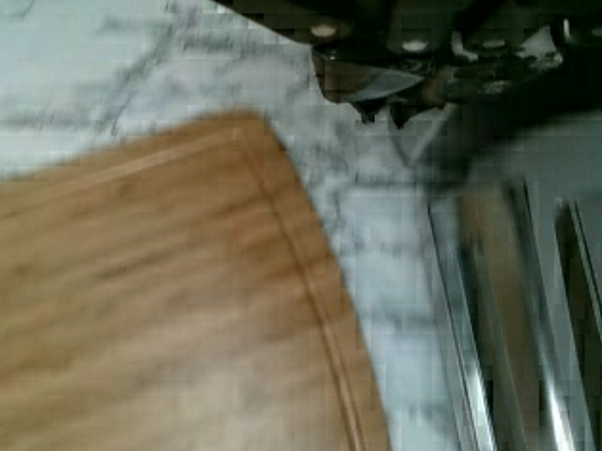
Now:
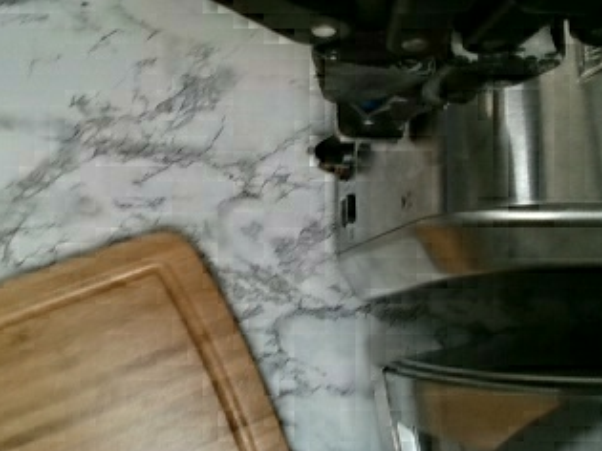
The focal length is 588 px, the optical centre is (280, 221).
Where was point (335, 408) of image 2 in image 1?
[387, 263]
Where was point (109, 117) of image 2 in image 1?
[196, 17]
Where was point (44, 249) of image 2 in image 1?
[145, 124]
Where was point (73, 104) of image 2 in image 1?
[168, 8]
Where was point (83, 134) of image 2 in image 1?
[175, 31]
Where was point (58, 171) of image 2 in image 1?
[156, 60]
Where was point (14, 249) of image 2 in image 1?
[121, 123]
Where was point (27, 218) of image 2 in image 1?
[132, 98]
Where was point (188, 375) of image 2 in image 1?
[263, 222]
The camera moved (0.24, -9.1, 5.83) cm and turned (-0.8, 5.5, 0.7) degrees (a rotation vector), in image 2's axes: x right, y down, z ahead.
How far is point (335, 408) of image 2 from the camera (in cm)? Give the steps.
In image 1: (387, 263)
Lens distortion: small
Corrected for the turn = (387, 263) rotated by (0.8, -5.5, -0.7) degrees = (330, 253)
Parallax in y = 253 - 408 = -155 px
Pixels from centre = 253 - 221 = 32 px
Depth = (focal length * move down - pixels from centre * move ahead) / parallax = (588 * (-9.1) - 32 * 5.83) / (-155) = (-5350.8 - 186.56) / (-155) = -5537.36 / (-155) = 35.7 cm
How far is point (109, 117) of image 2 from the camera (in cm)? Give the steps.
In image 1: (196, 17)
Lens distortion: small
Corrected for the turn = (196, 17) rotated by (0.8, -5.5, -0.7) degrees = (134, 5)
Parallax in y = 5 - 117 = -112 px
Pixels from centre = 5 - 221 = -216 px
Depth = (focal length * move down - pixels from centre * move ahead) / parallax = (588 * (-9.1) - (-216) * 5.83) / (-112) = (-5350.8 - (-1259.28)) / (-112) = -4091.52 / (-112) = 36.5 cm
